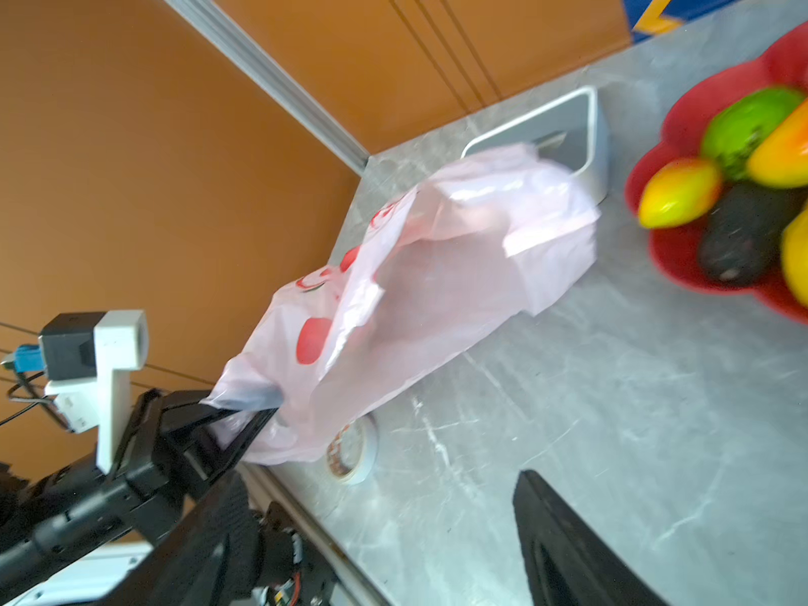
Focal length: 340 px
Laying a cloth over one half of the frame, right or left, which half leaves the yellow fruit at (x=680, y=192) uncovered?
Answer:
Left.
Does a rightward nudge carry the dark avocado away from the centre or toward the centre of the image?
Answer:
Away from the centre.
